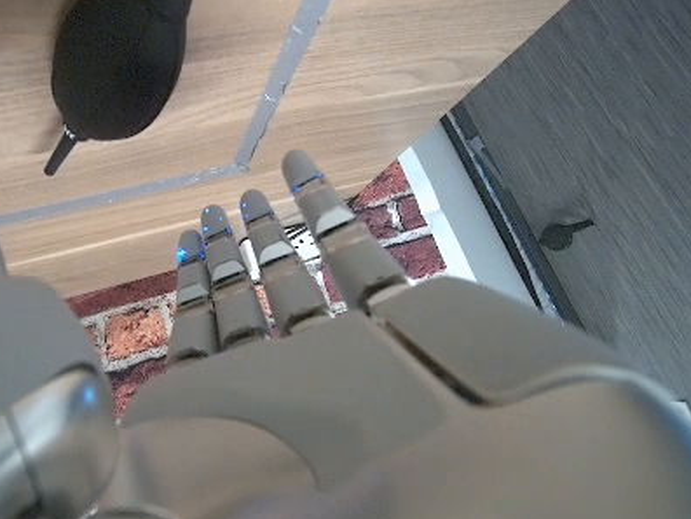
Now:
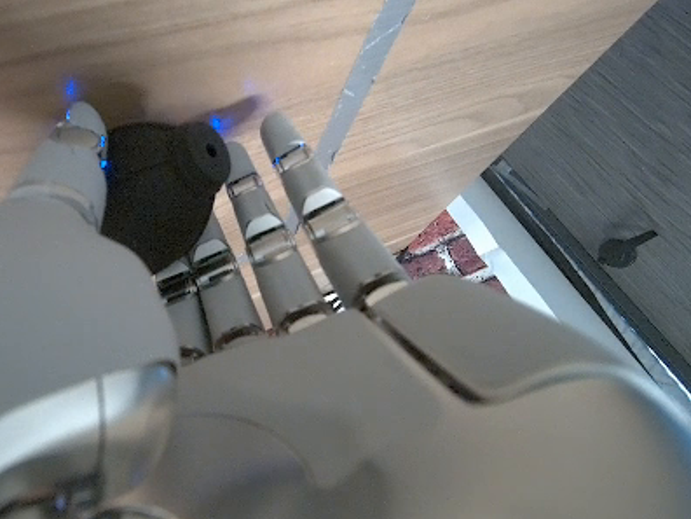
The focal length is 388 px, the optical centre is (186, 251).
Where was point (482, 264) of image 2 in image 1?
[423, 223]
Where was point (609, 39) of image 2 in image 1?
[539, 20]
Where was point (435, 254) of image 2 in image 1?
[384, 209]
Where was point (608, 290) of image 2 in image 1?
[540, 268]
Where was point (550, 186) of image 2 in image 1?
[514, 166]
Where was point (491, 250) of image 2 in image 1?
[433, 211]
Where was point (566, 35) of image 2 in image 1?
[497, 9]
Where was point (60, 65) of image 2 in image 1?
out of view
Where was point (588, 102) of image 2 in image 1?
[564, 89]
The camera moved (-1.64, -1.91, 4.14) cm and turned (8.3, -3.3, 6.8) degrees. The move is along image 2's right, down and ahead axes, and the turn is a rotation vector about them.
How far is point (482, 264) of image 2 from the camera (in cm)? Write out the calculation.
Match in image 1: (423, 223)
Lens distortion: small
With the camera's turn undone = (423, 223) rotated by (-8.3, 3.3, -6.8) degrees = (452, 249)
Disparity in x = 452 - 482 = -30 px
Pixels from centre = 452 - 186 = 266 px
Depth = (focal length · move right - pixels from centre · move ahead) / disparity = (388 · (-1.64) - 266 · 4.14) / (-30) = (-636.32 - 1101.24) / (-30) = -1737.56 / (-30) = 57.9 cm
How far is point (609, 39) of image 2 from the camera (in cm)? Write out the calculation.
Match in image 1: (539, 20)
Lens distortion: small, but non-square pixels can throw off triangulation
Depth ≈ 25.5 cm
